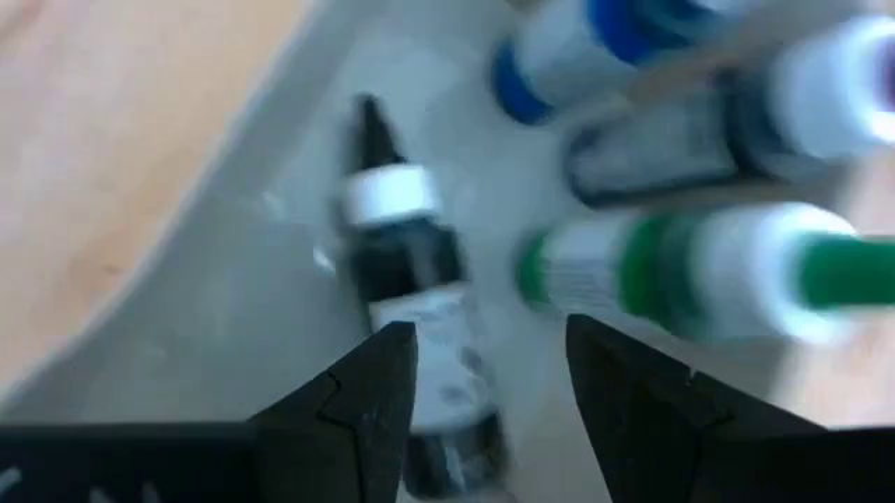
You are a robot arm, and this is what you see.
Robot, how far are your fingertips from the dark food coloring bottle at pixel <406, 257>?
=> 34 mm
